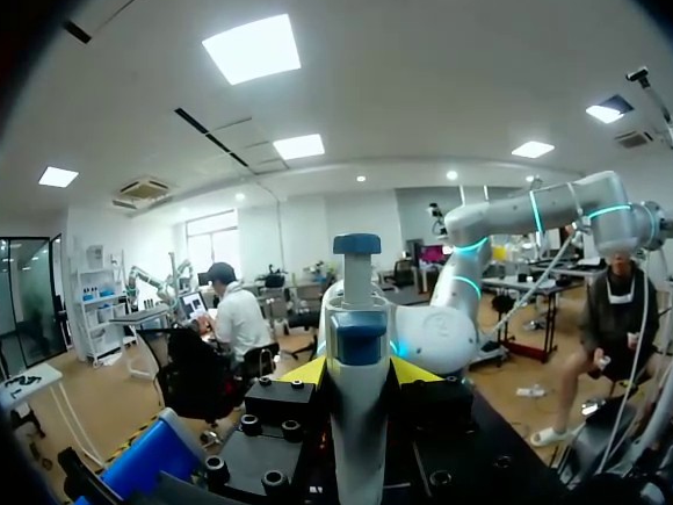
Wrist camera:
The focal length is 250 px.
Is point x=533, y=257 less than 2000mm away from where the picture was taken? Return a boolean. false
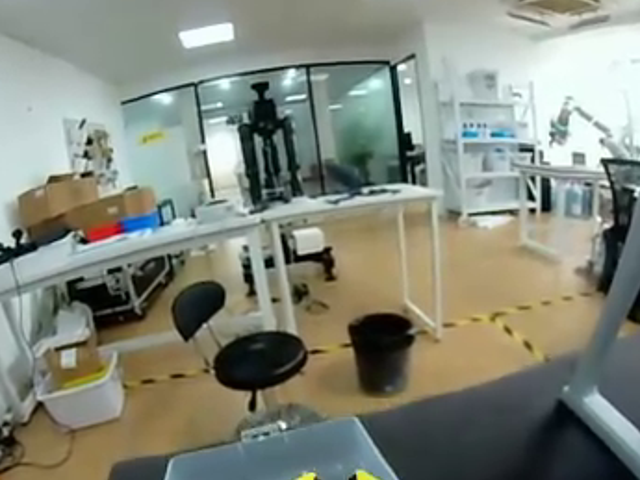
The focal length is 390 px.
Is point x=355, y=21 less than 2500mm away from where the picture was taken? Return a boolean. false
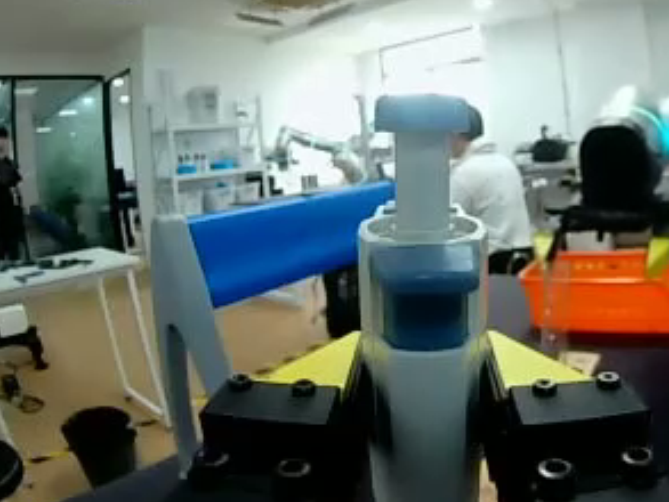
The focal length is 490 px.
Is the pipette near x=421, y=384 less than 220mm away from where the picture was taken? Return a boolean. true
